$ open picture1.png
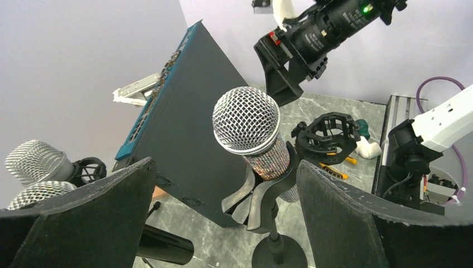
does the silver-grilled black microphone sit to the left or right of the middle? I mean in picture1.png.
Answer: left
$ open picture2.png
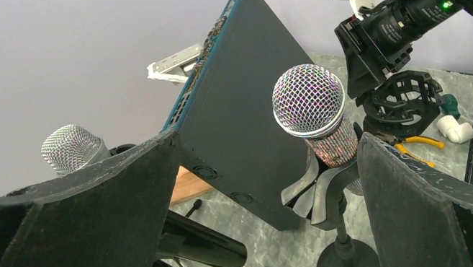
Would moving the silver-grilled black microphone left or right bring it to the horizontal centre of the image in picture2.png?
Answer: right
